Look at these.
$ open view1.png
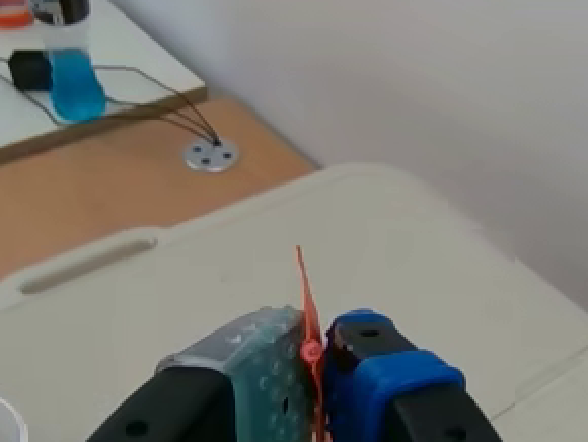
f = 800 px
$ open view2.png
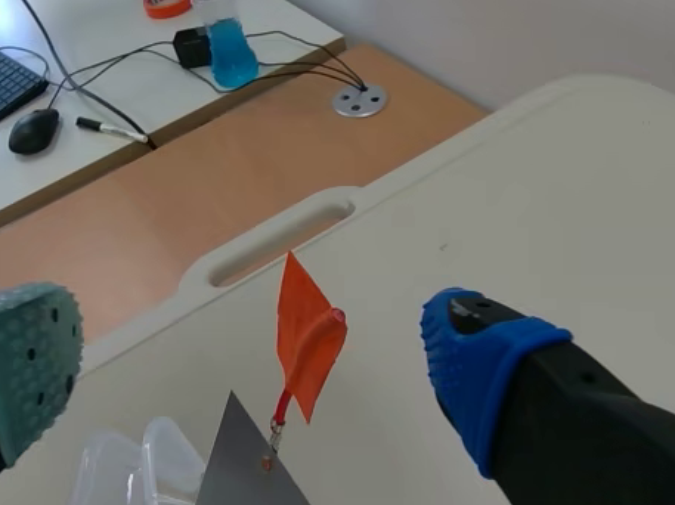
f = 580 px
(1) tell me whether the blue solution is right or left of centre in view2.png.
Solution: left
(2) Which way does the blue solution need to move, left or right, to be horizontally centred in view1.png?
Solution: right
